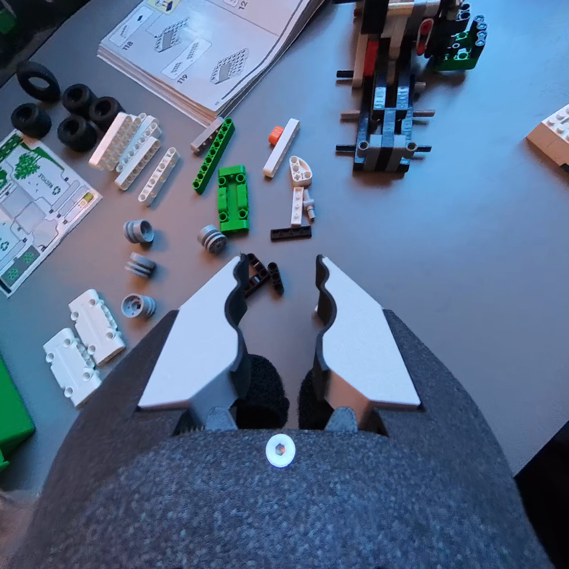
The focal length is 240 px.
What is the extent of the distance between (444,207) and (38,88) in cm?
39.5

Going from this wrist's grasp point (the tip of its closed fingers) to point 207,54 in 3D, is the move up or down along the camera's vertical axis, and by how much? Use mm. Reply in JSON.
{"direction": "up", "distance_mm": 208}

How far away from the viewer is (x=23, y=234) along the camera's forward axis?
219mm

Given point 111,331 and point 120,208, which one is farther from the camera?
point 120,208

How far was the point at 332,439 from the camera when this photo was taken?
52 millimetres

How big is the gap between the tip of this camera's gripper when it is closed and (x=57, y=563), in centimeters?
13.4

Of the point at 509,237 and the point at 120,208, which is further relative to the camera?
the point at 120,208

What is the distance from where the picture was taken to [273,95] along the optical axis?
0.710ft

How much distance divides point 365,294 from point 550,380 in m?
0.146

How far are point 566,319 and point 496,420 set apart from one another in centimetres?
7.9

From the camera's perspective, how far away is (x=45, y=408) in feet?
0.601

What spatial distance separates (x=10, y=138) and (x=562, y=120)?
481mm

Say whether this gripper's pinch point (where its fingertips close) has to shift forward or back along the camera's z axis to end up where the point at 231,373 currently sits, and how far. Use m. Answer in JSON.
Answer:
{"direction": "back", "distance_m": 0.083}

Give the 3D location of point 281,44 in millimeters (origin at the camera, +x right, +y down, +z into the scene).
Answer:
(-2, -219, 218)

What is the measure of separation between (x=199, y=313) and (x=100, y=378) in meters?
0.154

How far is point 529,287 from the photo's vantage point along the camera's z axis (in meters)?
0.158

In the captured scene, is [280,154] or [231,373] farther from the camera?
[280,154]

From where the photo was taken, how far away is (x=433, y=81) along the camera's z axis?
0.198 m

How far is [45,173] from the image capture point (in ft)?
0.755

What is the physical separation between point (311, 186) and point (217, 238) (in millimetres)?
86

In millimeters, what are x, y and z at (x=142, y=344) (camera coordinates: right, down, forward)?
(-47, 20, 79)

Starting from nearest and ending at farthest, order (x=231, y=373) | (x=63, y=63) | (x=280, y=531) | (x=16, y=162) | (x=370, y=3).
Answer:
(x=280, y=531)
(x=231, y=373)
(x=370, y=3)
(x=16, y=162)
(x=63, y=63)

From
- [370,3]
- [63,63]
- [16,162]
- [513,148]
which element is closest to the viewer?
[370,3]

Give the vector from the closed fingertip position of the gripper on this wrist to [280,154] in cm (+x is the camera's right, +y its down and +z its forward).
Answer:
(-0.4, -9.1, 4.2)

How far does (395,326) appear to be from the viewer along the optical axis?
0.285 ft

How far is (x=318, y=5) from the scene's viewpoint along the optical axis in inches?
8.73

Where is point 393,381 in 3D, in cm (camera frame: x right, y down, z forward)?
(3.1, 2.8, 6.8)
